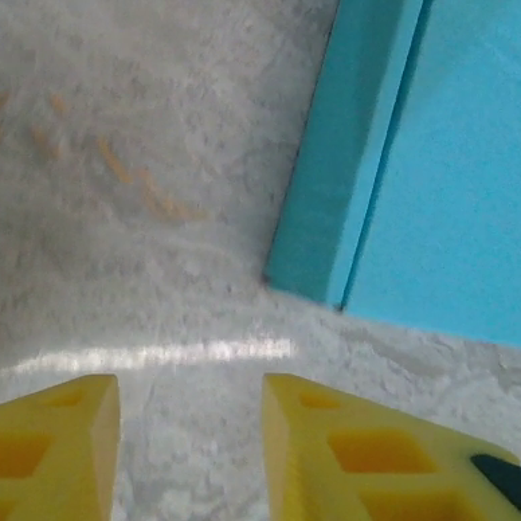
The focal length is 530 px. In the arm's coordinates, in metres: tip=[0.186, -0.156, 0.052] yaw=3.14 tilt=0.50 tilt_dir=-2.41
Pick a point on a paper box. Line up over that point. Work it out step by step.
Paper box: pixel (498, 151)
Spot straight below the gripper: (127, 327)
Offset right in the picture ≈ 0.085 m
Offset up in the picture ≈ 0.043 m
Picture right, in the arm's axes = (cos(yaw), sin(yaw)) = (cos(3.14), sin(3.14)) = (-1.000, 0.002)
Picture up, in the arm's axes = (-sin(yaw), cos(yaw)) = (-0.002, -1.000)
Move = offset right · picture right + offset up · picture up = 0.085 · (-1.000, 0.002) + 0.043 · (-0.002, -1.000) = (-0.085, -0.043) m
Goal = tip + move = (0.186, -0.156) + (-0.085, -0.043) = (0.101, -0.199) m
Length of the move = √((-0.085)² + (-0.043)²) = 0.095 m
Lined up already (within 0.02 m)? 0.095 ≥ 0.02, so no
